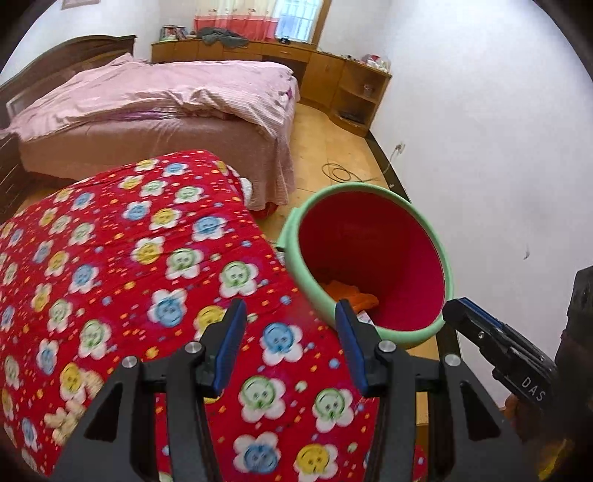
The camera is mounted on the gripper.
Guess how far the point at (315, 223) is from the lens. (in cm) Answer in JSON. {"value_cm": 32.9}
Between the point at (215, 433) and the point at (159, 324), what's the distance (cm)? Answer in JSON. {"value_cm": 10.3}
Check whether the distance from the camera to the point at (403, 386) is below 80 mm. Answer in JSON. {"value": true}
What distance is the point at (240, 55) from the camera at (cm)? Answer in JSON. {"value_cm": 210.0}
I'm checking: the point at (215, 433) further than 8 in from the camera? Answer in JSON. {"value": false}
